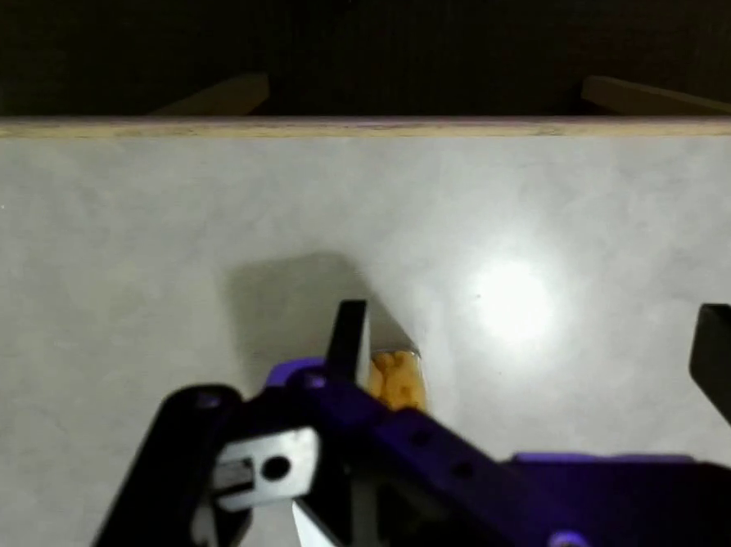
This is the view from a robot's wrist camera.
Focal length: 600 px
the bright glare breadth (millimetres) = 61
